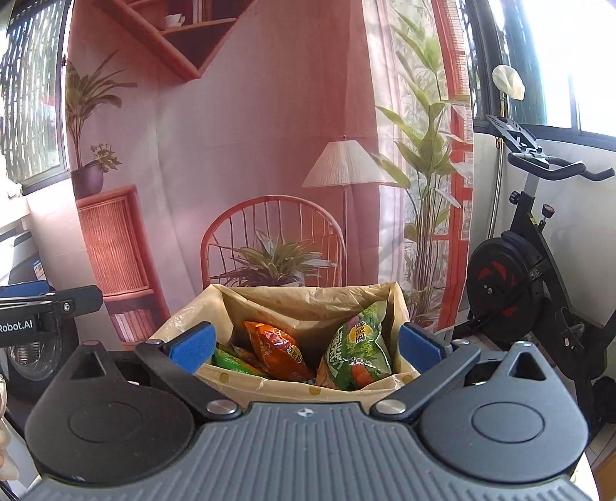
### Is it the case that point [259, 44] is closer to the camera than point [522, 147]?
yes

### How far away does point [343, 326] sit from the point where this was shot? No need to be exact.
It's 0.38 metres away.

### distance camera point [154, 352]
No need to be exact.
It's about 0.08 metres away.

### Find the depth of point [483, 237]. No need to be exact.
It's 1.26 metres away.

